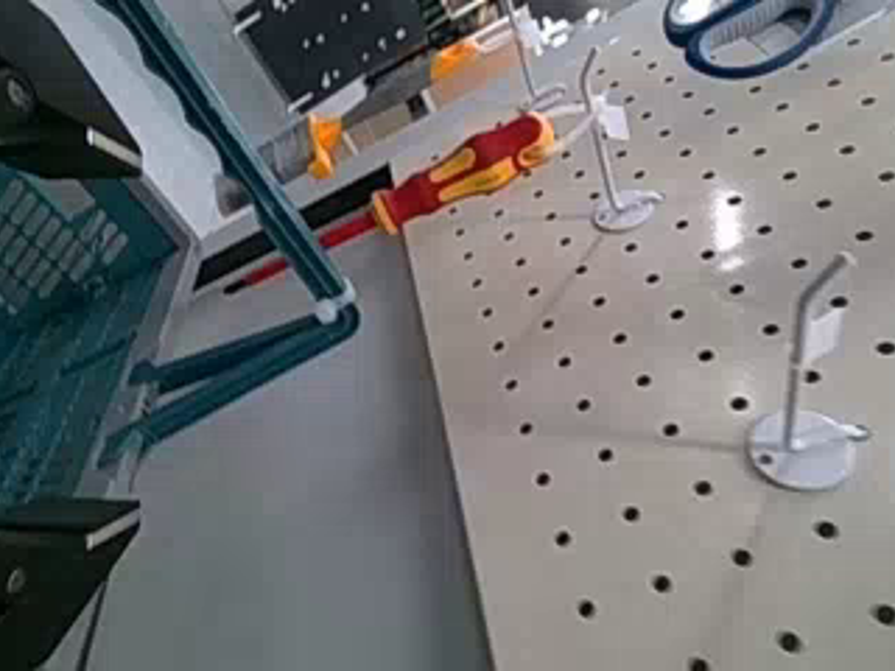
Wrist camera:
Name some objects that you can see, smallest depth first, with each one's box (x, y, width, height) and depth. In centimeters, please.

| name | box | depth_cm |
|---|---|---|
| white metal hook | [747, 252, 123, 237] | 22.3 |
| orange handled tool | [227, 112, 327, 182] | 30.3 |
| white metal hook | [579, 48, 84, 184] | 35.0 |
| white metal hook | [506, 0, 59, 109] | 47.8 |

